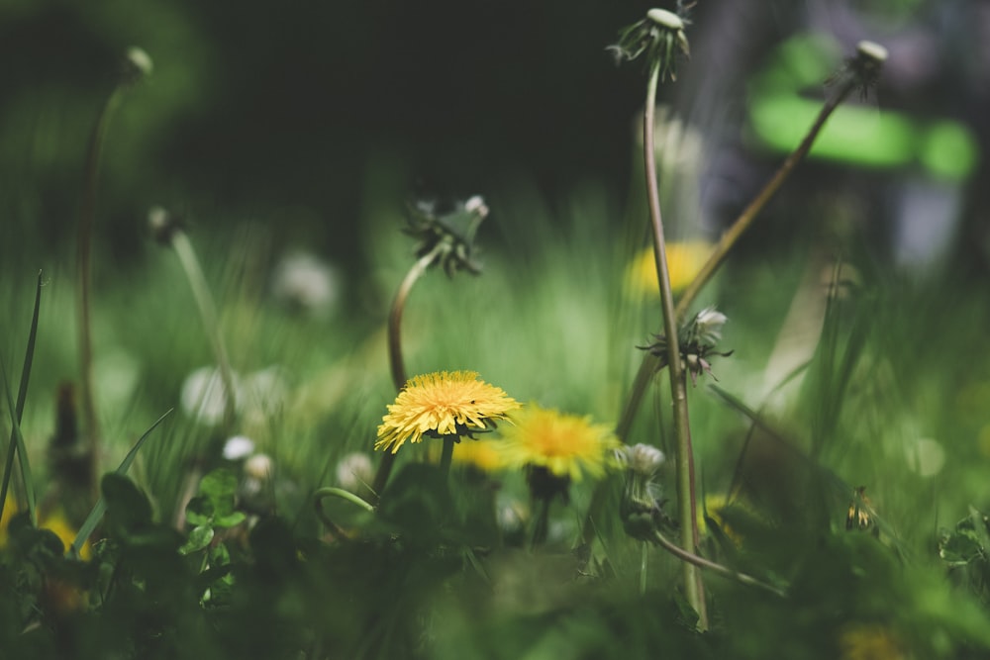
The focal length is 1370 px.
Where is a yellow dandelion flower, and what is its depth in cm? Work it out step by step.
Location: (442, 409)
Edge pixels: (378, 426), (504, 392)
Apparent span = sqrt((504 - 378)^2 + (426 - 392)^2) = 131 px
Actual span: about 3.5 cm
Depth = focal length * actual span / apparent span = 1370 * 3.5 / 131 = 36.6 cm
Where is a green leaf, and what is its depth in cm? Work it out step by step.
Location: (102, 502)
Edge pixels: (70, 553), (169, 409)
Apparent span = sqrt((169 - 70)^2 + (553 - 409)^2) = 175 px
Actual span: about 4.8 cm
Depth = focal length * actual span / apparent span = 1370 * 4.8 / 175 = 37.6 cm
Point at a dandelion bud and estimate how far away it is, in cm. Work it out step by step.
Location: (642, 493)
Edge pixels: (642, 444), (643, 539)
Apparent span = sqrt((643 - 642)^2 + (539 - 444)^2) = 95 px
Actual span: about 2.6 cm
Depth = focal length * actual span / apparent span = 1370 * 2.6 / 95 = 37.5 cm
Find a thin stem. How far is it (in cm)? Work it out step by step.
Location: (674, 357)
Edge pixels: (650, 68), (702, 626)
Apparent span = sqrt((702 - 650)^2 + (626 - 68)^2) = 560 px
Actual span: about 15.3 cm
Depth = focal length * actual span / apparent span = 1370 * 15.3 / 560 = 37.4 cm
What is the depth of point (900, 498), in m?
0.481
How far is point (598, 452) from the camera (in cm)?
38.2
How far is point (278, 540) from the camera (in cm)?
36.6
